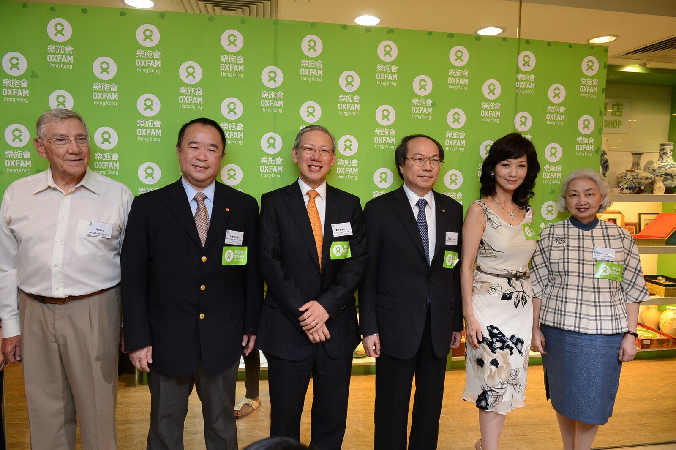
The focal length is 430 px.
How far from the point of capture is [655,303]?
3.58 metres

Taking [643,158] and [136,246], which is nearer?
[136,246]

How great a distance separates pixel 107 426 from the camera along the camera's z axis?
242 cm

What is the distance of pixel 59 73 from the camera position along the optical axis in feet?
8.70

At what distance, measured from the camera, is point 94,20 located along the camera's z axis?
8.76 ft

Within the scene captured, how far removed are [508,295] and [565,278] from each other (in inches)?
16.7

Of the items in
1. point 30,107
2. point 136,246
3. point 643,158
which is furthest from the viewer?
point 643,158

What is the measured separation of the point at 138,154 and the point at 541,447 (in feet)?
11.2

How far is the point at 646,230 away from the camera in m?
3.55

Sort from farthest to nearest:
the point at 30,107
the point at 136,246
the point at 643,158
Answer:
1. the point at 643,158
2. the point at 30,107
3. the point at 136,246

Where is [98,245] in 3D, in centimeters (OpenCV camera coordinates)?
(-129, 11, 232)

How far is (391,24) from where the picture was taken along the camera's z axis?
9.70ft

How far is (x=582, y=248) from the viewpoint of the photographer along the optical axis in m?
2.69

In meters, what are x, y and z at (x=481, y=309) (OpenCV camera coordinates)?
(0.87, 0.51, 2.61)

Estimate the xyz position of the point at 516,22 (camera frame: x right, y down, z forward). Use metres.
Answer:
(1.29, -1.47, 3.12)

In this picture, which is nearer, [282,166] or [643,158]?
[282,166]

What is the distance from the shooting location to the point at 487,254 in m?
2.61

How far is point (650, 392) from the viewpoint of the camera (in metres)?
3.68

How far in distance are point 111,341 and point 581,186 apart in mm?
2946

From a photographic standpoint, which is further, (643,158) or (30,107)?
(643,158)

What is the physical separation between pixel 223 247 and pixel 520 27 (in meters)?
2.62

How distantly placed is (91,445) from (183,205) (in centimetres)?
144

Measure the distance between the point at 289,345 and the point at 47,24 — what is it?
2430 millimetres
